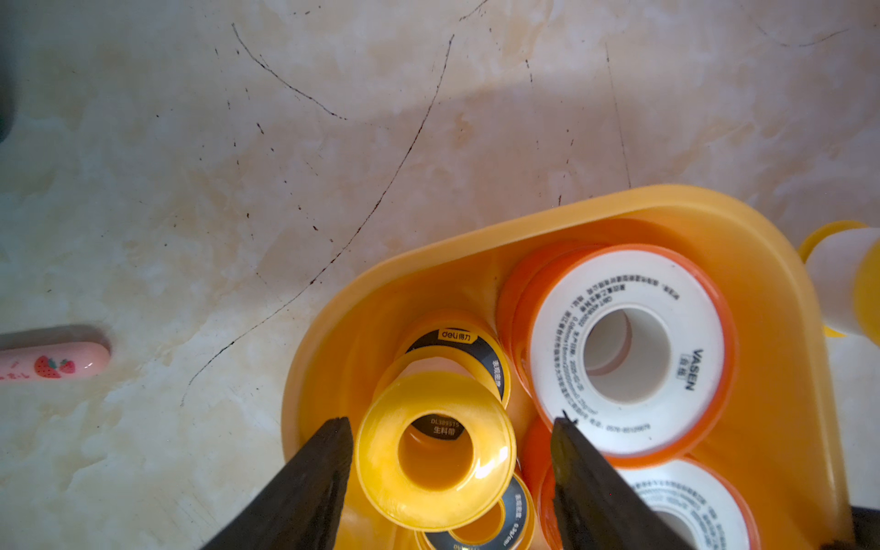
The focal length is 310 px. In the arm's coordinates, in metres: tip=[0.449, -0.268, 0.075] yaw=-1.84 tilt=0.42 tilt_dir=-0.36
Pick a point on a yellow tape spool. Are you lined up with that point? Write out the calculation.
Yellow tape spool: pixel (386, 457)
Going straight down, the gripper lands at: (442, 423)
Offset right in the picture: about -0.018 m
Offset up in the picture: about -0.009 m
Picture right, in the arm's axes = (cos(yaw), sin(yaw)) = (cos(-1.84), sin(-1.84)) = (-0.266, -0.964)
Picture up, in the arm's axes = (-sin(yaw), cos(yaw)) = (0.964, -0.266)
Move = offset right * picture right + offset up * picture up = -0.018 * (-0.266, -0.964) + (-0.009) * (0.964, -0.266) = (-0.004, 0.020) m
Goal = tip + move = (0.449, -0.268) + (-0.004, 0.020) = (0.445, -0.248) m
Distance to move = sqrt((-0.004)^2 + 0.020^2) = 0.02040 m
Lined up (within 0.02 m)? 0.02040 >= 0.02, so no
